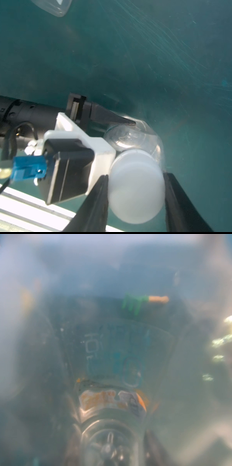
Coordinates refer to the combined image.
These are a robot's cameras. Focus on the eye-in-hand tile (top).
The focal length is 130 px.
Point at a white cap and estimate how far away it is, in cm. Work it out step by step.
Position in the image: (135, 187)
Endpoints: (108, 186), (164, 186)
Size in pixels = 164 − 108 = 56 px
Physical size ≈ 3.8 cm
Depth = focal length × physical size / size in pixels = 130 × 3.8 / 56 = 8.8 cm
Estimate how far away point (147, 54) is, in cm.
25.1
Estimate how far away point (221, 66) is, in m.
0.264
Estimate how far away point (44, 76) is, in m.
0.237
